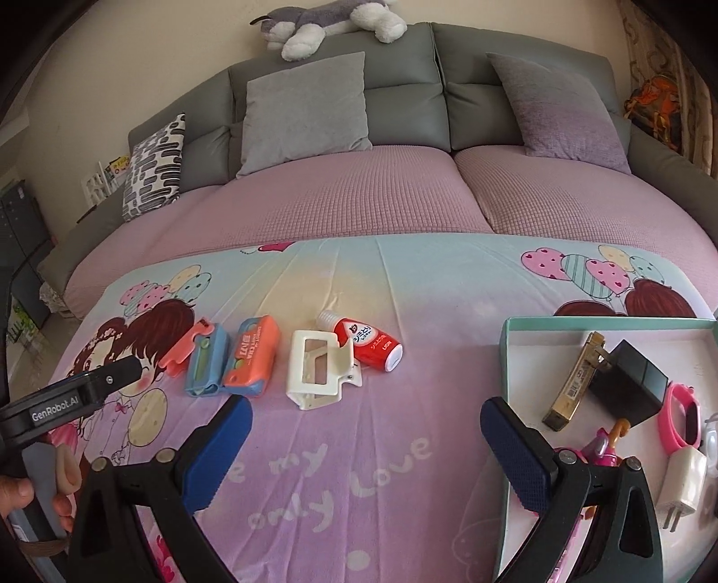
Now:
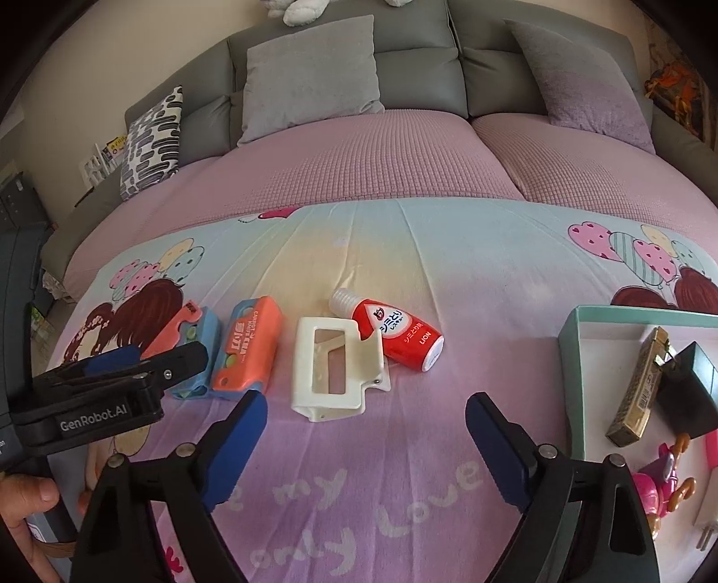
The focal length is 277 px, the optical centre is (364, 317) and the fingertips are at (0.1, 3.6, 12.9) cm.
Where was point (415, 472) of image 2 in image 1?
[379, 445]
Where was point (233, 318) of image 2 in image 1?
[240, 332]
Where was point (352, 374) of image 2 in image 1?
[332, 371]
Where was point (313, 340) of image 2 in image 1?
[304, 347]
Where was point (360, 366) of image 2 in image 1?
[337, 366]
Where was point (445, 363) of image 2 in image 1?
[405, 365]
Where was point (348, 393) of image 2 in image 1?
[328, 384]
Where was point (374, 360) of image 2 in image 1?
[347, 361]
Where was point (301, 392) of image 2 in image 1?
[294, 382]
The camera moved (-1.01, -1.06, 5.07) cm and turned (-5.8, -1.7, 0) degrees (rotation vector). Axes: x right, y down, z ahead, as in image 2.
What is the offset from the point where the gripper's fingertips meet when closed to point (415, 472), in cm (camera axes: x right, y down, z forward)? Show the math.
Same point in image 1: (379, 445)
Lens distortion: too large to triangulate
Depth by eye ≈ 11.6 cm
Right of the camera ≈ 2.5 cm
Down from the camera ≈ 7.4 cm
Offset = (right, down, depth) - fingertips = (2.5, 7.4, 11.6) - (0.1, 3.6, 12.9) = (2.4, 3.8, -1.3) cm
If I closed now, would that point be between the fingertips? no
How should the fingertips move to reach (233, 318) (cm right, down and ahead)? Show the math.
Same point in image 1: (240, 332)
Lens distortion: small
With the camera's turn undone = (240, 332) rotated by (5.8, 1.7, 0) degrees = (250, 304)
Disparity in x = 250 - 233 = 17 px
Pixels from centre = 250 - 364 = -114 px
Depth = (focal length * move right - pixels from centre * move ahead) / disparity = (277 * (-1.01) - (-114) * 5.07) / 17 = (-279.77 - (-577.98)) / 17 = 298.21 / 17 = 17.5 cm
Right of the camera ≈ -8.9 cm
Down from the camera ≈ 0.1 cm
Offset = (right, down, depth) - fingertips = (-8.9, 0.1, 17.5) - (0.1, 3.6, 12.9) = (-9.0, -3.5, 4.6) cm
If I closed now, would that point be between the fingertips? no
